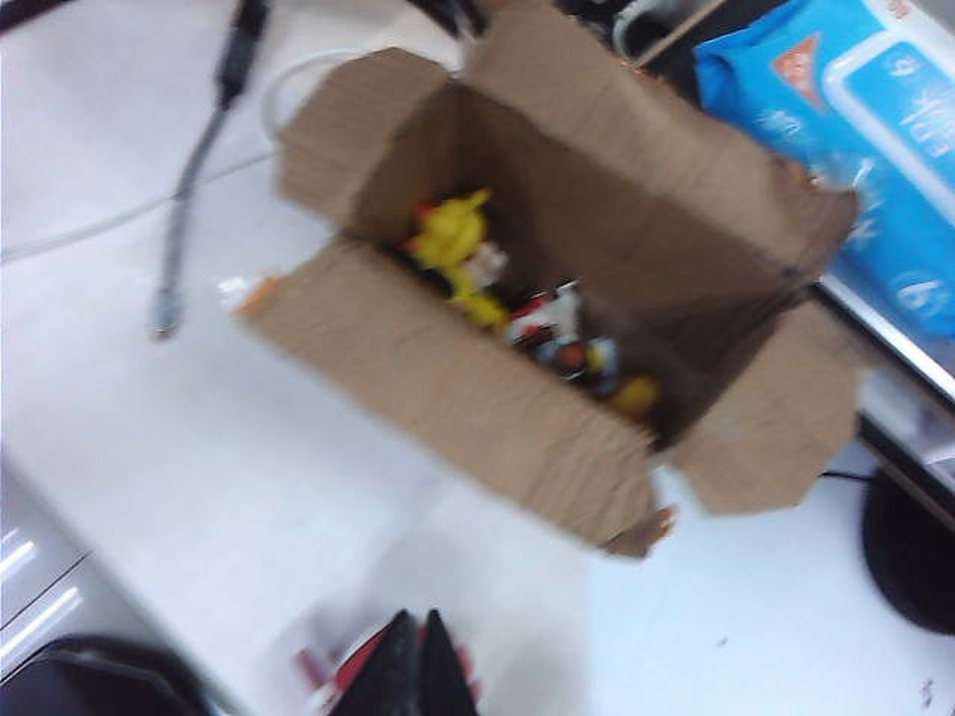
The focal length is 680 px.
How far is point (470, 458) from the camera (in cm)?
29.7
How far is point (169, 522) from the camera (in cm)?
37.9
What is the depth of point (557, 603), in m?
0.395
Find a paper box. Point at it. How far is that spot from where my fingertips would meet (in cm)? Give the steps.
Where the fingertips would meet: pixel (422, 619), depth ≈ 9.6 cm
Paper box: pixel (694, 242), depth ≈ 32.9 cm
Ahead = object depth - fingertip depth = 32.9 - 9.6 = 23.3 cm
Right of the fingertips ≈ 11.0 cm
Down from the fingertips ≈ -9.2 cm
Distance = √(ahead² + right² + down²) = √(23.3² + 11.0² + (-9.2)²) = 27.4 cm
